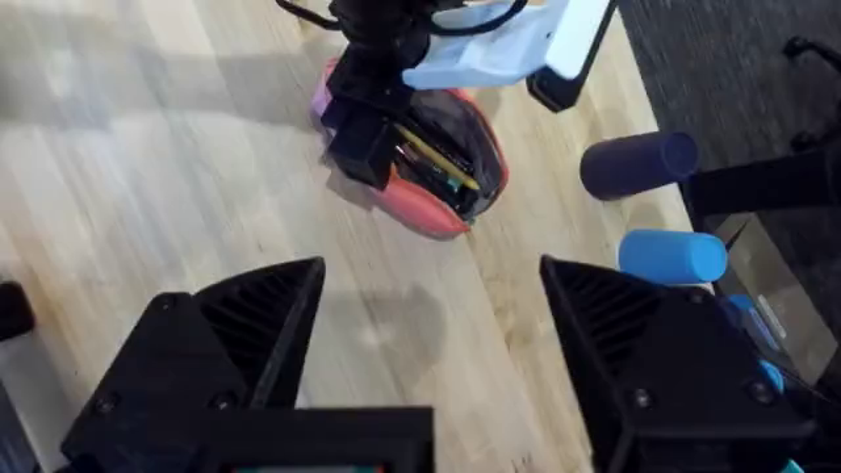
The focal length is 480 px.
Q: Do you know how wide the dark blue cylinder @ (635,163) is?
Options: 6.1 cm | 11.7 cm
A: 6.1 cm
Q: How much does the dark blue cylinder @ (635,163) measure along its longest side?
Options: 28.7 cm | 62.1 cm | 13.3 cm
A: 13.3 cm
